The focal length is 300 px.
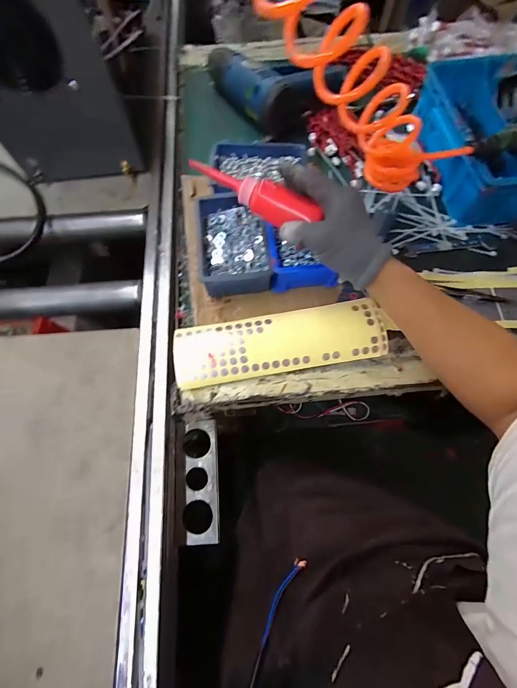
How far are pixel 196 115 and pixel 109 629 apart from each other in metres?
0.754

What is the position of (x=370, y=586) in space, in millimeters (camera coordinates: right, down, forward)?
(126, 274, 343)

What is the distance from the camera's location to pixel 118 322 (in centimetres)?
70.5

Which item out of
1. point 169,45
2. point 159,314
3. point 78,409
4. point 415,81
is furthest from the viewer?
point 169,45

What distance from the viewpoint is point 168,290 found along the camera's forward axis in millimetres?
457

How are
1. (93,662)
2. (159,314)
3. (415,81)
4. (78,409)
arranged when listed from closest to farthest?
(93,662), (78,409), (159,314), (415,81)

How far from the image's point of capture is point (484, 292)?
0.423 metres

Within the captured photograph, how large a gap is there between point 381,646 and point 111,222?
67.0cm

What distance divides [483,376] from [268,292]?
26.3 centimetres

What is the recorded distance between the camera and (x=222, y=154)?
46.7 centimetres

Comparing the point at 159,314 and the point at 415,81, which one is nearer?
the point at 159,314

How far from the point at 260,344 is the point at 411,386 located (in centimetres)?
19.7

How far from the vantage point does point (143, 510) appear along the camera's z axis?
0.347 meters

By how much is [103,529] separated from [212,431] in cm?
16.1

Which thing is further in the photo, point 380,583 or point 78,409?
point 78,409

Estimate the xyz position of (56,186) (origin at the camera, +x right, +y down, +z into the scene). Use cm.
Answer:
(-35.5, -27.8, 53.4)

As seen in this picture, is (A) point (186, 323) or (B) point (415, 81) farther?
(B) point (415, 81)

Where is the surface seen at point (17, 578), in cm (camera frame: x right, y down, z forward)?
(-25.4, 24.7, 32.0)

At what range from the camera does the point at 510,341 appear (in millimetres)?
282

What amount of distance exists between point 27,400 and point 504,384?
0.537 m

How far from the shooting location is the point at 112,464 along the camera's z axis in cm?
35.9

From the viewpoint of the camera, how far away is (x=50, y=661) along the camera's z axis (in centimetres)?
29.7

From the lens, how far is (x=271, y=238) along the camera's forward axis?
0.386 m
